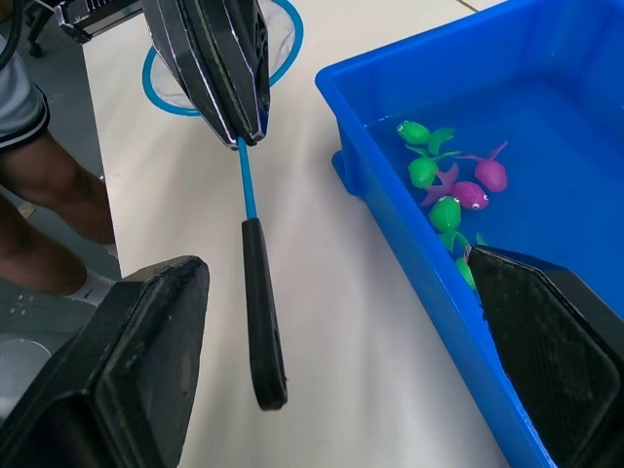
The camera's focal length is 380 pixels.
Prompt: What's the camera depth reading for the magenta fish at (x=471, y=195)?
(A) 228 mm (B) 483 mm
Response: A

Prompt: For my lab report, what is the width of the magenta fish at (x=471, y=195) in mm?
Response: 21 mm

